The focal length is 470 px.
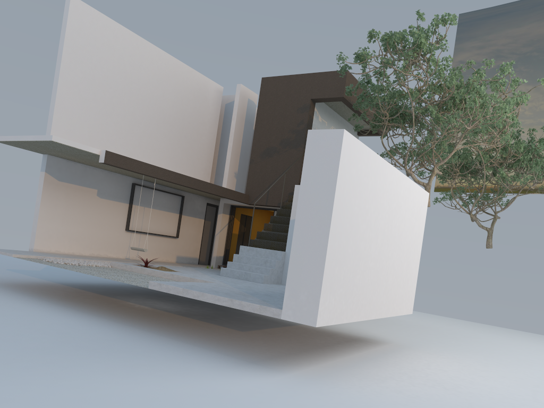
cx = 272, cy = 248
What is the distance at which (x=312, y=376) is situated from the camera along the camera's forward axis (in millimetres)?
5764

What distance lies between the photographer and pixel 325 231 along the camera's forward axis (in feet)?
18.2

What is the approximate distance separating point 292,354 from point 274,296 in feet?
3.28

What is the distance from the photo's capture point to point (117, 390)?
4.27 metres

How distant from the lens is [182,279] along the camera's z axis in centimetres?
881

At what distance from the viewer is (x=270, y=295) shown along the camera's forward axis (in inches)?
292

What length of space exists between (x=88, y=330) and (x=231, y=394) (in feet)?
9.48

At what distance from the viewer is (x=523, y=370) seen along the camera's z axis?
8.28 m

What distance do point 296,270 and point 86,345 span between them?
2712 millimetres

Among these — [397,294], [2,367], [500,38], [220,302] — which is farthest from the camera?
[500,38]

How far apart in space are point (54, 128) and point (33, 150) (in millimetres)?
734

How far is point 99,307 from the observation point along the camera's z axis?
28.0ft

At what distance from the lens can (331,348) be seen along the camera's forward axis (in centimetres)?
779

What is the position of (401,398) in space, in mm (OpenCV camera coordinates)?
(1478, 1711, 5338)

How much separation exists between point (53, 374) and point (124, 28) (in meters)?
10.1

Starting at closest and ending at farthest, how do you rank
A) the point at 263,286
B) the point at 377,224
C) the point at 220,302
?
the point at 220,302 → the point at 377,224 → the point at 263,286

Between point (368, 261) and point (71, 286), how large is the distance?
7250 millimetres

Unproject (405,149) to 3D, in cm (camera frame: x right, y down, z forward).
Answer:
(362, -270, 1276)

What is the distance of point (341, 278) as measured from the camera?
235 inches

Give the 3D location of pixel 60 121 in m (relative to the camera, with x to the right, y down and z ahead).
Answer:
(-4.79, -2.86, 10.61)

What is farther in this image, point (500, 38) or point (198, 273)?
point (500, 38)

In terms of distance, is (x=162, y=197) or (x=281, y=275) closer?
(x=281, y=275)

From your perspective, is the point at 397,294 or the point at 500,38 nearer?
the point at 397,294
